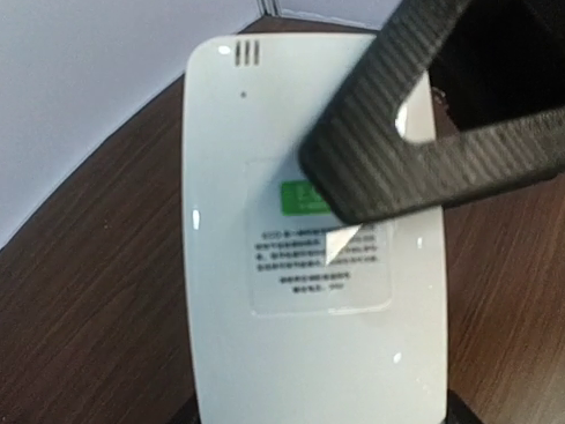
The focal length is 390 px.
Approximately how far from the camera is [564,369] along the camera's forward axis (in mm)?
213

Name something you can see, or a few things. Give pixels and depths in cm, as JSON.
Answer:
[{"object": "remote control", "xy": [300, 382], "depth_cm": 7.1}]

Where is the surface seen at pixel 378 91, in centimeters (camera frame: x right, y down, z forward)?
(1.6, -2.1, 6.3)

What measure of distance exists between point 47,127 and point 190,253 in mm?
534

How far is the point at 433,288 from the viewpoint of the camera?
2.85 inches

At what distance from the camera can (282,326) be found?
72 millimetres

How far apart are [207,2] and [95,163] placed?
346 mm

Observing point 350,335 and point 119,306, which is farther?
point 119,306

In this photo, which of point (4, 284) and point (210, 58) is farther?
point (4, 284)

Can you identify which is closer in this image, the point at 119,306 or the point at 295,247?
the point at 295,247

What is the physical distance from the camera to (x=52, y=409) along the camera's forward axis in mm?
288

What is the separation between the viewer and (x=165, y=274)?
353mm

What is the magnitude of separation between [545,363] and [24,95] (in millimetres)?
643

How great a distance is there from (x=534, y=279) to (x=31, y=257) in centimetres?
53.8

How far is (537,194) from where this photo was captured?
0.308 metres

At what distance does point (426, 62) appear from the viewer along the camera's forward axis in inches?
2.43

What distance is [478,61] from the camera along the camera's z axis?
0.081 meters

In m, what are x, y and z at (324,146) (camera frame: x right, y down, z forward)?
(0.007, -0.011, 0.065)
